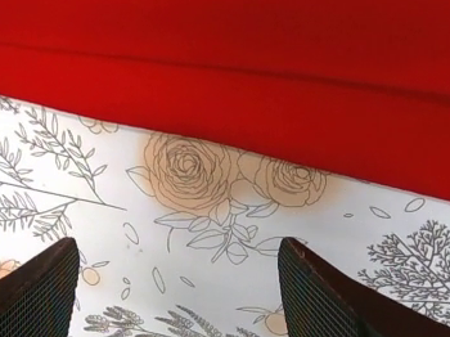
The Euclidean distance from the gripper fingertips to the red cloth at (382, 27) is 10 cm.
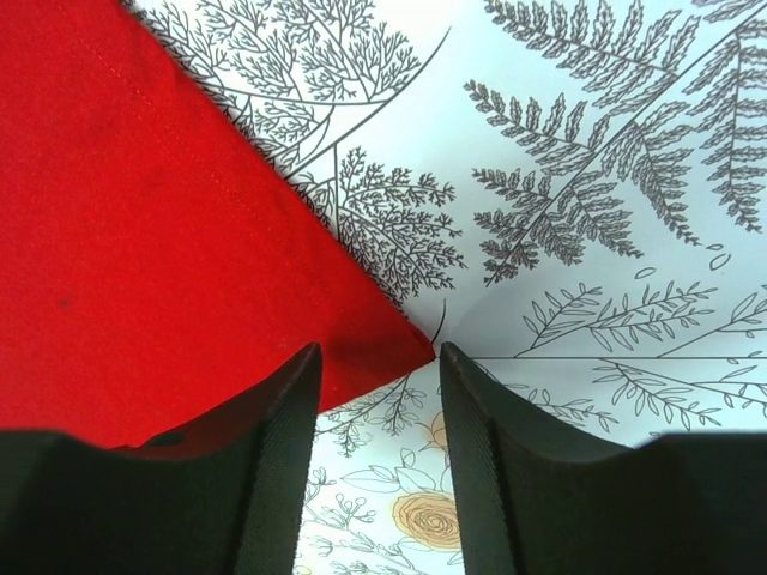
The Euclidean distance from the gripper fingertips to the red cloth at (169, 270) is 8 cm.
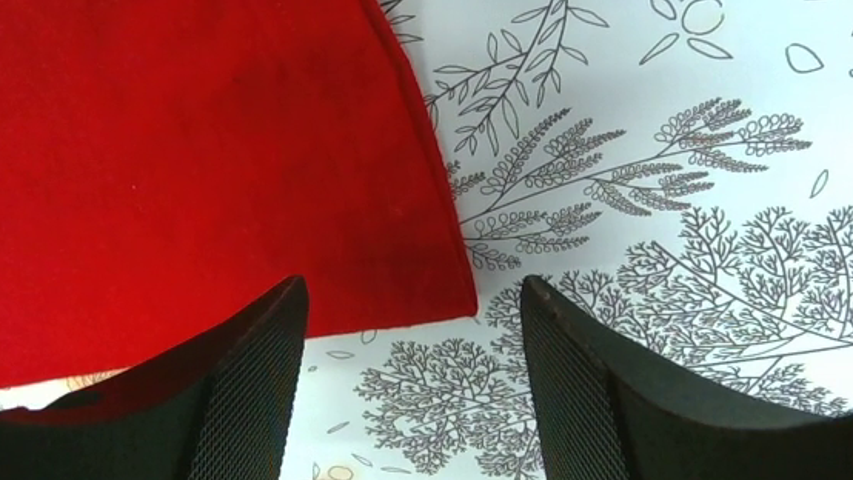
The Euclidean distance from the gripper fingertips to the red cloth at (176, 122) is 7 cm.
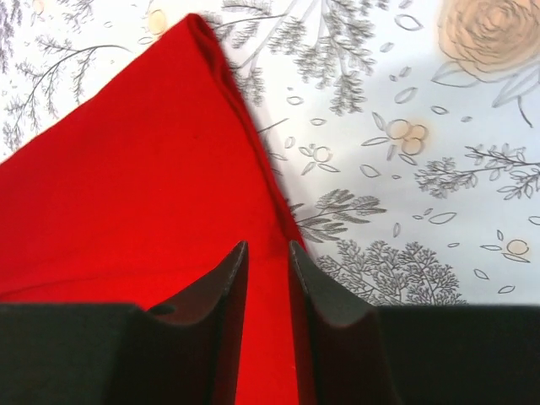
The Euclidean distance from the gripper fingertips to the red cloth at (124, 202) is 12 cm.
